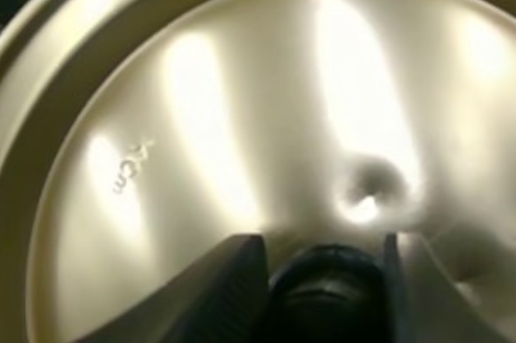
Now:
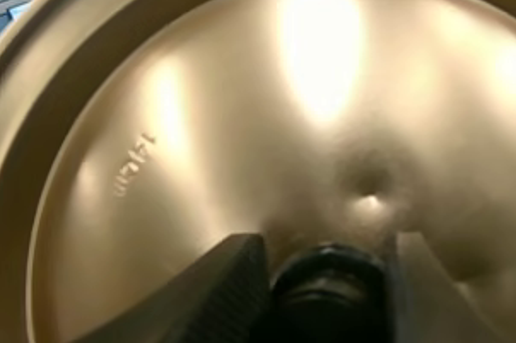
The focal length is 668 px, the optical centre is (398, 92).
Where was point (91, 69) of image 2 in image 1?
moved
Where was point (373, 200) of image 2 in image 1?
moved
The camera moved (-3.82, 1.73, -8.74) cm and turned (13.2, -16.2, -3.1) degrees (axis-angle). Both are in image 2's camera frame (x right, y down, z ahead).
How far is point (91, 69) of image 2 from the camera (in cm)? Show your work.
In image 1: it moved, so can't triangulate
Depth by eye ~ 15.0 cm
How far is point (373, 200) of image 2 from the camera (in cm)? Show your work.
In image 1: it moved, so can't triangulate
Depth by eye ~ 14.3 cm
